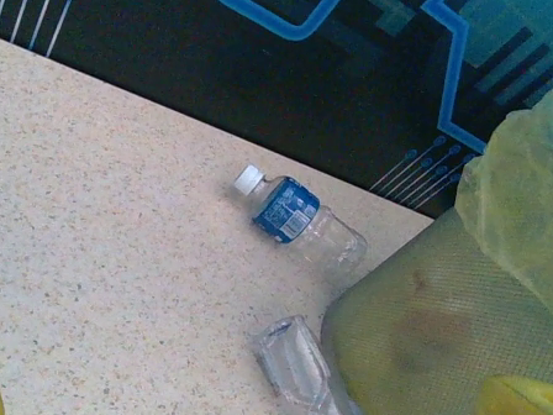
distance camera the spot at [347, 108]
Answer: 64.1 cm.
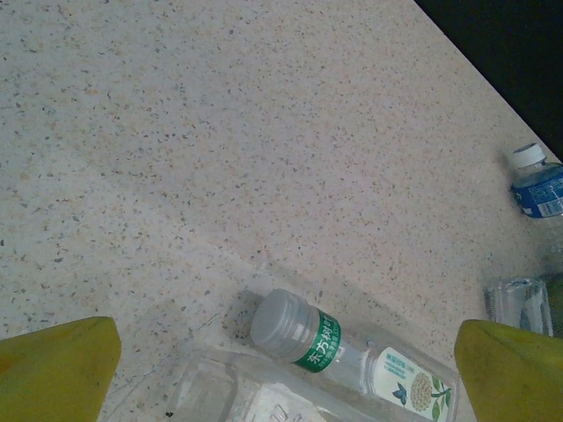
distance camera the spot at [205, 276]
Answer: 23.8 cm.
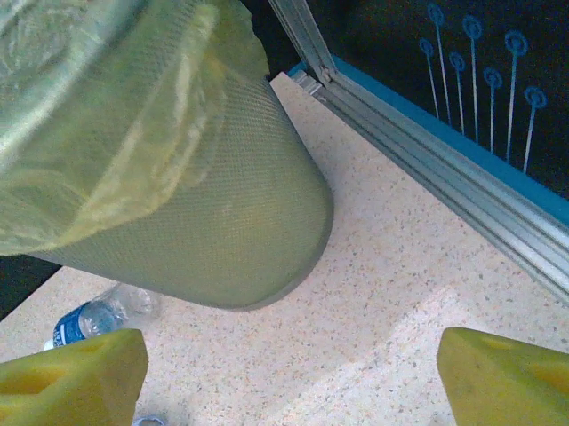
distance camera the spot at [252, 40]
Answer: 21.3 cm.
